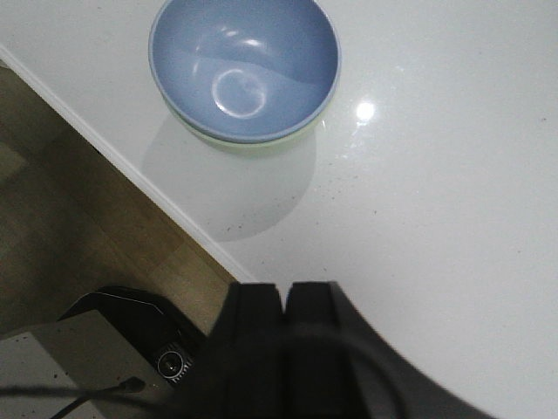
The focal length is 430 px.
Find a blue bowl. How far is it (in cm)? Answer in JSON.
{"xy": [247, 69], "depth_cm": 36.6}
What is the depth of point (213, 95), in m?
0.356
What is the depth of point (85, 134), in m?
0.365
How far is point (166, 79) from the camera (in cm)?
30.9
